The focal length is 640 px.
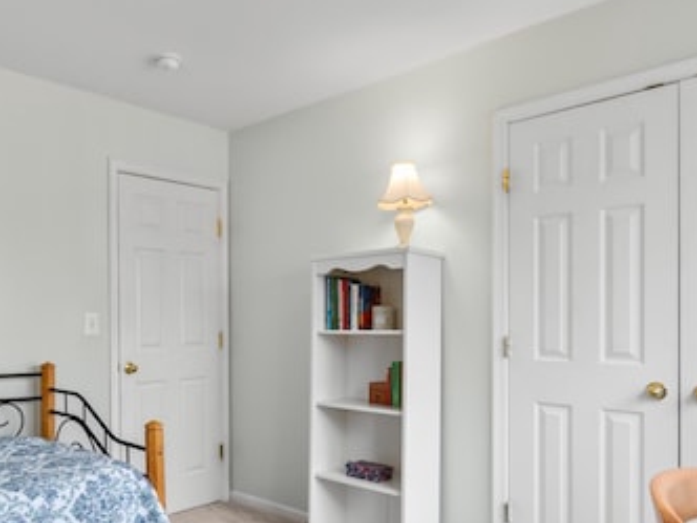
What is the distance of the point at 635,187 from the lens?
8.69ft

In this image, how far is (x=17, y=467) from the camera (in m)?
2.12

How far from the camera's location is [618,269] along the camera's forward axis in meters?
2.67

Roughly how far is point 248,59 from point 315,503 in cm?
216

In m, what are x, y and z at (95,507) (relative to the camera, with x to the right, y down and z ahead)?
(-0.88, 0.86, 2.04)

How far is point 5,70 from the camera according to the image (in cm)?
289

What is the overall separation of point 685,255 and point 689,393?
1.61ft

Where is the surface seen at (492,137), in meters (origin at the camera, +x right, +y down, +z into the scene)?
(0.60, -0.53, 3.00)

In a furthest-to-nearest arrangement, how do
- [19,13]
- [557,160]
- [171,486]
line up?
[171,486] > [557,160] > [19,13]

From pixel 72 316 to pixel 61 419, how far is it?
0.53 metres

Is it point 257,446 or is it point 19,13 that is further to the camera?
point 257,446

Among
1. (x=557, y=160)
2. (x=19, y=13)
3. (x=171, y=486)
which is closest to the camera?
(x=19, y=13)

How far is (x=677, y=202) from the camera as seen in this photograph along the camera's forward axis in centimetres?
256

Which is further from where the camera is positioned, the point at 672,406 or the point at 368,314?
the point at 368,314

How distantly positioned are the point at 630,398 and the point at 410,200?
1204 millimetres

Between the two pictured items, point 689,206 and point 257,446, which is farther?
point 257,446

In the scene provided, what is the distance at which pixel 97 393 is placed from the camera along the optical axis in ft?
10.4

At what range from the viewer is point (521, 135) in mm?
2926

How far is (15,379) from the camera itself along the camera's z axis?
9.25 ft

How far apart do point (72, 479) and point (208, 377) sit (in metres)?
1.79

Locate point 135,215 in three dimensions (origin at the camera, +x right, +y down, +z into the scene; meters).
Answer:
(-1.20, -0.26, 3.44)

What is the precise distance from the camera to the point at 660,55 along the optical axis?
8.67 feet

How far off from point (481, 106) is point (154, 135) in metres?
1.77
